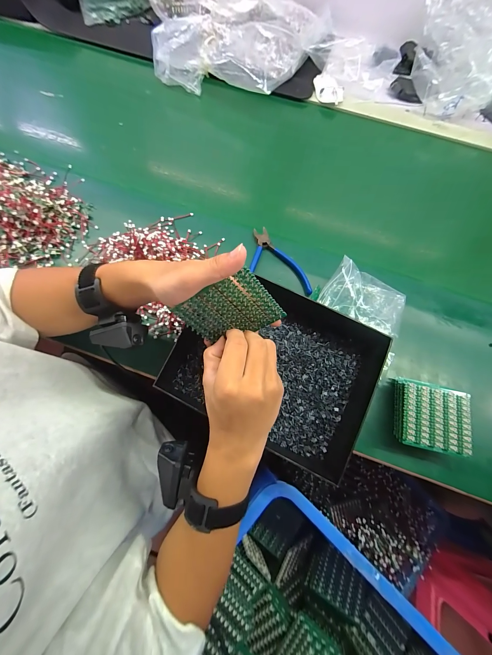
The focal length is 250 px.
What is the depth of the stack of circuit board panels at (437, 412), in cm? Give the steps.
Edges: (393, 417), (471, 417)
True size ≈ 10.8 cm
Size in the image = 471 - 393 = 78 px
Distance = focal length · true size / size in the image = 250 · 10.8 / 78 = 34.6 cm
